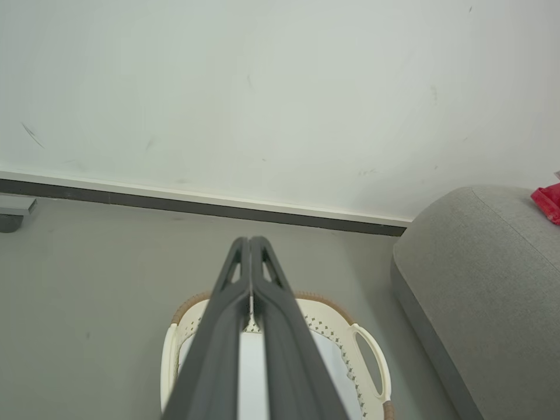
The depth at the point at column 470, row 230 is 55.2 cm.
In this image, the depth of the point at column 27, row 226 is roughly 59.6 cm.
The depth of the point at column 26, row 58 is 50.5 cm.
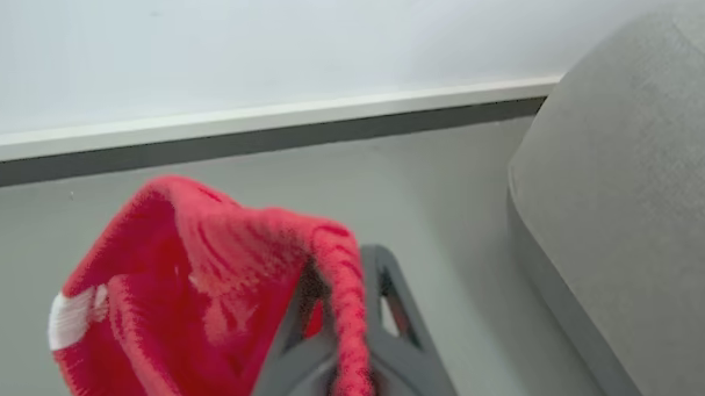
The depth at the point at column 37, row 60 is 52.7 cm.
In this image, the depth of the point at column 411, row 49 is roughly 70.2 cm.
The depth of the point at column 432, row 227 is 70.9 cm.
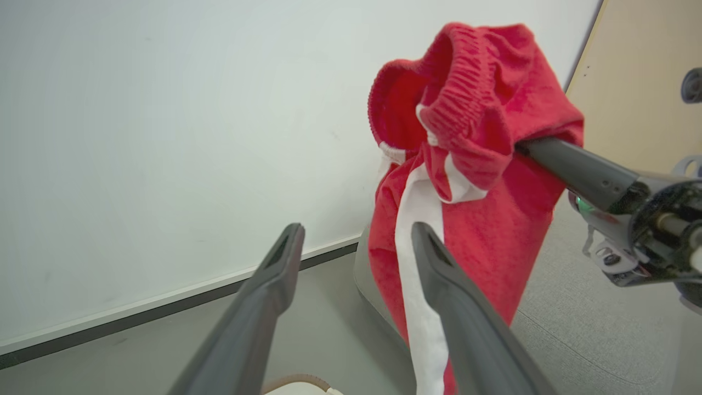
The depth at the point at column 462, row 305 is 6.8 cm.
In this image, the depth of the point at column 254, row 90 is roughly 56.1 cm.
The depth of the point at column 596, row 125 is 116.9 cm.
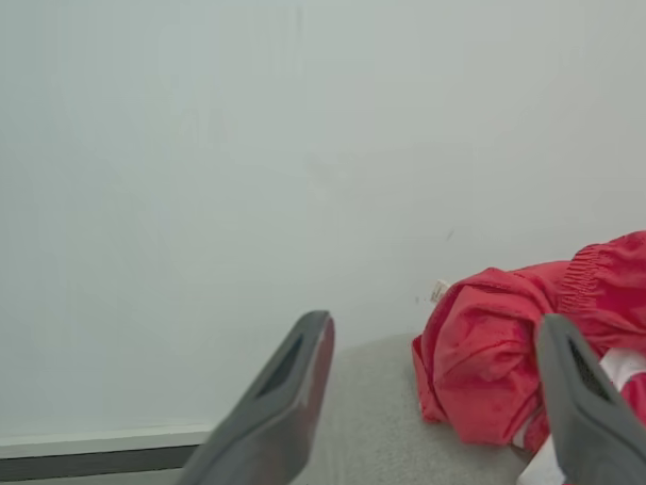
The depth at the point at column 279, row 104 is 61.5 cm.
In this image, the depth of the wall located at column 186, row 84 is roughly 60.7 cm.
The depth of the point at column 9, row 198 is 64.4 cm.
